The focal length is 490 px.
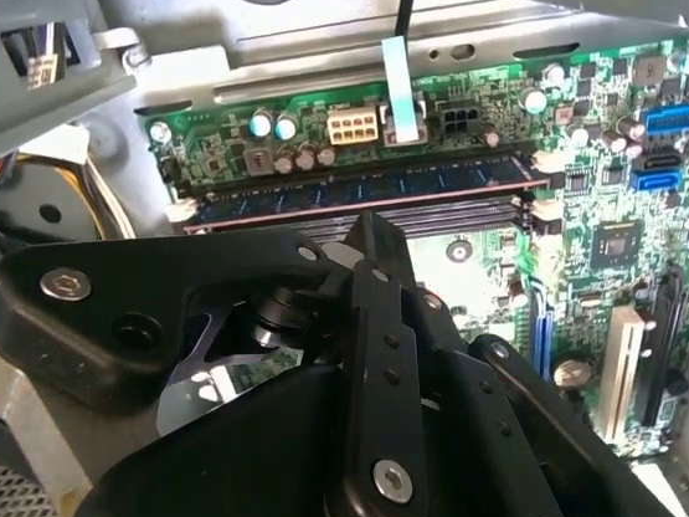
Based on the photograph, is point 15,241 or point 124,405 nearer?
point 124,405

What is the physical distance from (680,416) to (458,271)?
0.168 metres

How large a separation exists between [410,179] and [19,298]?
14.6 centimetres

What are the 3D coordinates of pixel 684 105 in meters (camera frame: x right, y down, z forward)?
(0.134, -0.060, 0.186)

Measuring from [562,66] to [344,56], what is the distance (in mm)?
85

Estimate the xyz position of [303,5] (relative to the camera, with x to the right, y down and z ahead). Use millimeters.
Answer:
(-16, -99, 190)

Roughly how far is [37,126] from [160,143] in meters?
0.072

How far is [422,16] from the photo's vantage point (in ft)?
0.623

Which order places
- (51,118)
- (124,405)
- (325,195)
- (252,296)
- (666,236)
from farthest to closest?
(666,236)
(325,195)
(51,118)
(252,296)
(124,405)

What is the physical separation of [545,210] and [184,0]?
16.5 centimetres

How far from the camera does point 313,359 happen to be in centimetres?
10.9

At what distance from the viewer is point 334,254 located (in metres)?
0.129

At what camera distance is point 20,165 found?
0.224m

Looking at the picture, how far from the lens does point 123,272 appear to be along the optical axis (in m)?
0.079

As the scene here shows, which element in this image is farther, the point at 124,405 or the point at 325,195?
the point at 325,195

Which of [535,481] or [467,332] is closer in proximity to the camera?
[535,481]

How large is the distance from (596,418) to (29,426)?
0.290m

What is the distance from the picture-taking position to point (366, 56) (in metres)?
0.194

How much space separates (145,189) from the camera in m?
0.228

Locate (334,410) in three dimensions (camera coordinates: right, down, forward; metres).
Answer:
(-0.002, 0.024, 0.079)

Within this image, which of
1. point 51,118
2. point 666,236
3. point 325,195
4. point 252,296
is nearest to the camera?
point 252,296

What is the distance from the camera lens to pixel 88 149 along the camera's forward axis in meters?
0.219

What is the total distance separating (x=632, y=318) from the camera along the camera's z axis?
0.757ft
